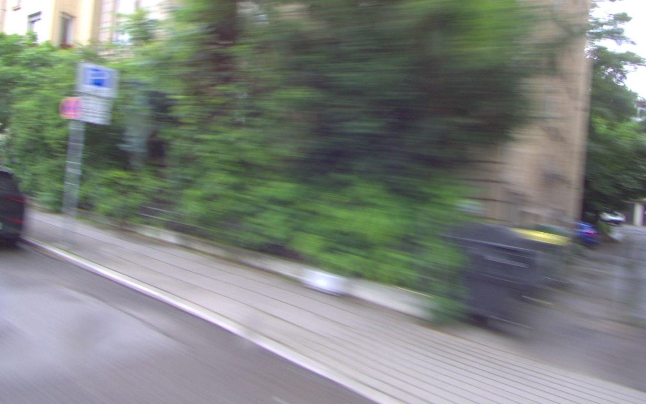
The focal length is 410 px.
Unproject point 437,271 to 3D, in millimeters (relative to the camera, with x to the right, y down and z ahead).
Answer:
(1672, 981, 5884)

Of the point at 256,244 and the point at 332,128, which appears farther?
the point at 256,244

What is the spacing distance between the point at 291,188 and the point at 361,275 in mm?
1984

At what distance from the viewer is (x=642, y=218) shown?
42254 mm

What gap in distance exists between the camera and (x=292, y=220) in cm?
713

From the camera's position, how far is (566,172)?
16.8m

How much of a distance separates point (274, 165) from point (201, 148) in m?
1.96

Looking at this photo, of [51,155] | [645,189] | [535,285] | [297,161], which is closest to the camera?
[297,161]

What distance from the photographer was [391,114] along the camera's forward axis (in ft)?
22.8

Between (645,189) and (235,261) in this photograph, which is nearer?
(235,261)

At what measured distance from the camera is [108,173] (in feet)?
37.1

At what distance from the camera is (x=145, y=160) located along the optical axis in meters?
10.6

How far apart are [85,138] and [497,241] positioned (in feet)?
36.9

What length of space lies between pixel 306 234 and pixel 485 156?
140 inches

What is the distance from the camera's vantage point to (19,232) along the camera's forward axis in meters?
7.18

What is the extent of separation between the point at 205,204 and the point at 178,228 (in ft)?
5.94

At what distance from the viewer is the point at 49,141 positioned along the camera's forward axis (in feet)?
41.9

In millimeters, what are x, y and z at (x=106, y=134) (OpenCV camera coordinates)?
(-5994, -1813, 11388)

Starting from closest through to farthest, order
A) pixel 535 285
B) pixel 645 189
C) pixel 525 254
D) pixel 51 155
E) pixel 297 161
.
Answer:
pixel 525 254 < pixel 297 161 < pixel 535 285 < pixel 51 155 < pixel 645 189

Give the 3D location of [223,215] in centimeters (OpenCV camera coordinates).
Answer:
(-216, 28, 888)

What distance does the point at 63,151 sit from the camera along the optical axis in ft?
42.7

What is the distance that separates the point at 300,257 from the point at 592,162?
32241 millimetres

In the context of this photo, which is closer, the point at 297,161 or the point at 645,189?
the point at 297,161
